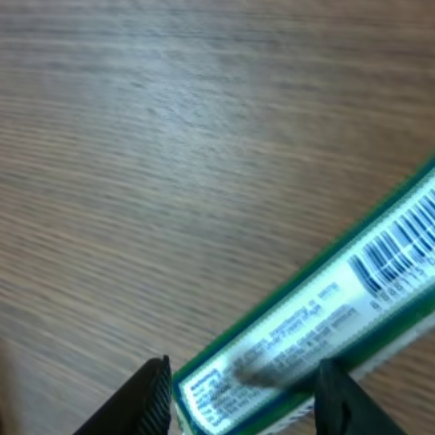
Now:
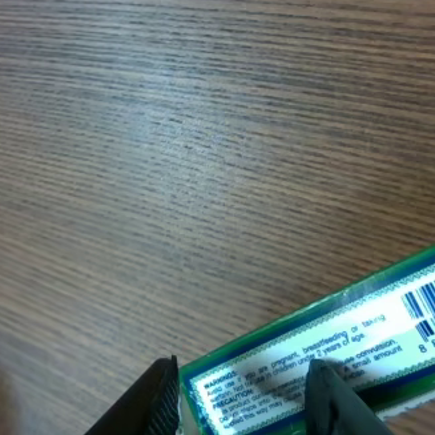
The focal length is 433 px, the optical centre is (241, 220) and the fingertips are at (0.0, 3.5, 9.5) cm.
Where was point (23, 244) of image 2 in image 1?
[8, 215]
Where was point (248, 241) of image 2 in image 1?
[207, 195]
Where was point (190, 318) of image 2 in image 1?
[161, 273]
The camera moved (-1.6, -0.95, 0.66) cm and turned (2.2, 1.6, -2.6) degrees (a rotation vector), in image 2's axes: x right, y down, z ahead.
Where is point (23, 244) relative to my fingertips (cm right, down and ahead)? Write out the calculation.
Same point in image 1: (8, 215)
Lens distortion: small
Without the rotation = (8, 215) rotated by (-2.2, -1.6, 2.6) degrees = (-8, 221)
Disparity in x = -8 - 23 = -31 px
Pixels from centre = -8 - 241 = -249 px
Depth = (focal length × move right - pixels from centre × move ahead) / disparity = (433 × (-1.6) - (-249) × 0.66) / (-31) = (-692.8 - (-164.34)) / (-31) = -528.46 / (-31) = 17.0 cm
Right of the camera = (x - centre x) × depth / focal length = (23 - 241) × 17.0 / 433 = -8.6 cm
Down from the camera = (y - centre y) × depth / focal length = (244 - 220) × 17.0 / 433 = 0.9 cm
From the fingertips = (right, down, depth) - fingertips = (-8.6, 0.9, 17.0) - (0.0, 3.5, 9.5) = (-8.6, -2.6, 7.5) cm
Between the fingers? no
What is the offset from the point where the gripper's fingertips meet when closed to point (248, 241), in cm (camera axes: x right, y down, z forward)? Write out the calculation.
Same point in image 1: (207, 195)
Lens distortion: small
Without the rotation = (207, 195) rotated by (-2.2, -1.6, 2.6) degrees = (196, 210)
Disparity in x = 196 - 248 = -52 px
Pixels from centre = 196 - 241 = -45 px
Depth = (focal length × move right - pixels from centre × move ahead) / disparity = (433 × (-1.6) - (-45) × 0.66) / (-52) = (-692.8 - (-29.7)) / (-52) = -663.1 / (-52) = 12.8 cm
Right of the camera = (x - centre x) × depth / focal length = (248 - 241) × 12.8 / 433 = 0.2 cm
Down from the camera = (y - centre y) × depth / focal length = (241 - 220) × 12.8 / 433 = 0.6 cm
From the fingertips = (right, down, depth) - fingertips = (0.2, 0.6, 12.8) - (0.0, 3.5, 9.5) = (0.2, -2.9, 3.3) cm
Between the fingers? no
